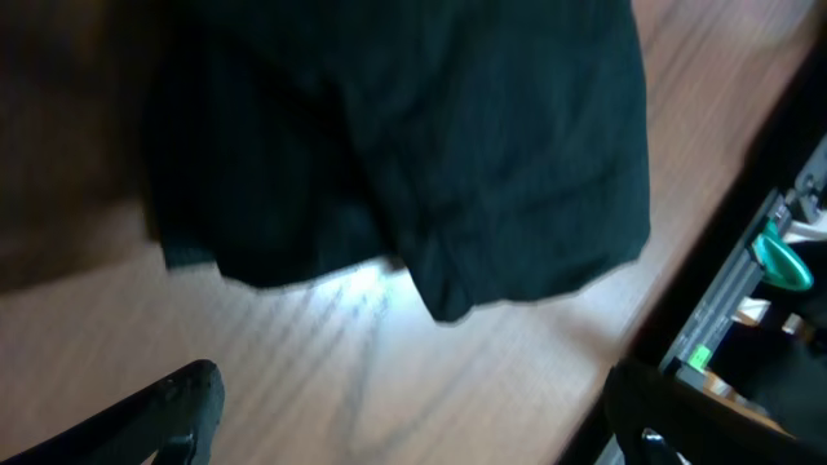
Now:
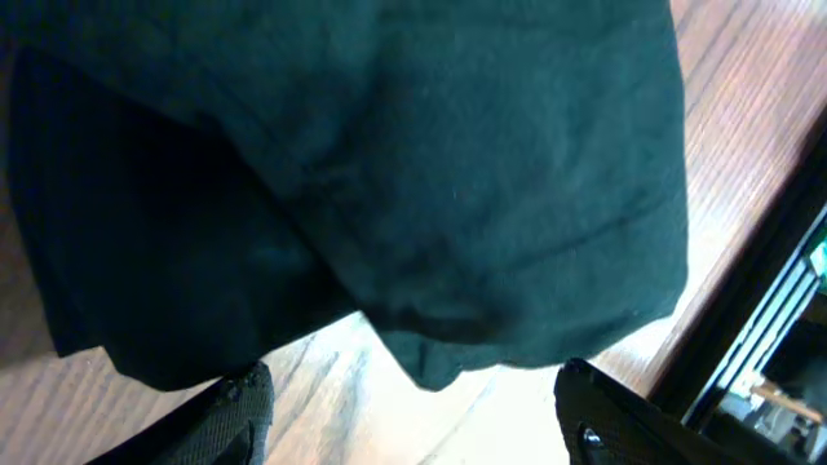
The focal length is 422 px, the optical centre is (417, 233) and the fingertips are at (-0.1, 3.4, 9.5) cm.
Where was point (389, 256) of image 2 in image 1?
[432, 198]
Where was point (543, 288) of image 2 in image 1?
[543, 230]
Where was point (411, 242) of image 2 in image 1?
[450, 187]
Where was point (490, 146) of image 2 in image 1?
[515, 116]
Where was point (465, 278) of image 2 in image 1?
[487, 220]
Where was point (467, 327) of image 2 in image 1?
[482, 266]
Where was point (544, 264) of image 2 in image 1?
[546, 210]
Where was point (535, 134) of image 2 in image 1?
[544, 110]
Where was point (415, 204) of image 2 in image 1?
[455, 156]
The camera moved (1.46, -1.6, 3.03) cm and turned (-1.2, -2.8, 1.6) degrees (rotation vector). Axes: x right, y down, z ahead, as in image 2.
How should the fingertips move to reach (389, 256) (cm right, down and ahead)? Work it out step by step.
Same point in image 1: (432, 198)
Lens distortion: small
With the camera's turn undone = (432, 198) rotated by (1.2, 2.8, -1.6) degrees = (452, 188)
Parallax in y = 188 − 256 = -68 px
Pixels from centre = 188 − 233 = -45 px
Depth = (focal length × move down − pixels from centre × move ahead) / parallax = (422 × (-1.6) − (-45) × 3.03) / (-68) = (-675.2 − (-136.35)) / (-68) = -538.85 / (-68) = 7.9 cm
Right of the camera = (x − centre x) × depth / focal length = (389 − 417) × 7.9 / 422 = -0.5 cm
Down from the camera = (y − centre y) × depth / focal length = (256 − 233) × 7.9 / 422 = 0.4 cm
From the fingertips = (right, down, depth) − fingertips = (-0.5, 0.4, 7.9) − (-0.1, 3.4, 9.5) = (-0.4, -3.0, -1.6) cm
If I closed now, would that point be between the fingertips? no
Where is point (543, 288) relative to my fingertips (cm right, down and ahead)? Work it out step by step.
Same point in image 1: (543, 230)
Lens distortion: small
With the camera's turn undone = (543, 230) rotated by (1.2, 2.8, -1.6) degrees = (566, 217)
Parallax in y = 217 − 288 = -71 px
Pixels from centre = 217 − 233 = -16 px
Depth = (focal length × move down − pixels from centre × move ahead) / parallax = (422 × (-1.6) − (-16) × 3.03) / (-71) = (-675.2 − (-48.48)) / (-71) = -626.72 / (-71) = 8.8 cm
Right of the camera = (x − centre x) × depth / focal length = (543 − 417) × 8.8 / 422 = 2.6 cm
Down from the camera = (y − centre y) × depth / focal length = (288 − 233) × 8.8 / 422 = 1.1 cm
From the fingertips = (right, down, depth) − fingertips = (2.6, 1.1, 8.8) − (-0.1, 3.4, 9.5) = (2.7, -2.3, -0.7) cm
If I closed now, would that point be between the fingertips? no
